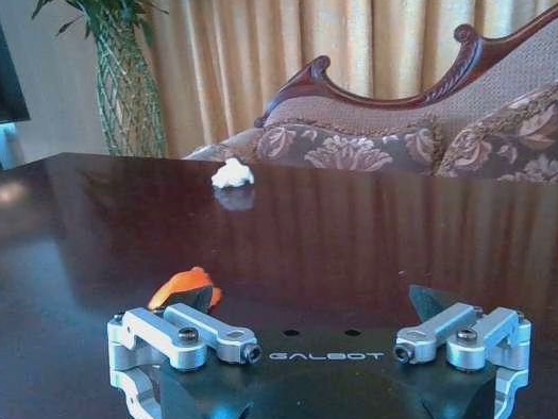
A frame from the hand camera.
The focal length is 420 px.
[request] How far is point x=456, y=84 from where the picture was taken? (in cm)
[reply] 151.8 cm.
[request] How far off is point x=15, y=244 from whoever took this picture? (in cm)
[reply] 46.2 cm.
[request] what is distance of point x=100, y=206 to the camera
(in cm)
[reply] 53.7 cm.
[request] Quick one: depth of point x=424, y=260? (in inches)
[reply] 13.3 in.
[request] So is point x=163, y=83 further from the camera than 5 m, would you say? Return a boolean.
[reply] False
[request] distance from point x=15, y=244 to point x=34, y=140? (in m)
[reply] 2.438 m.
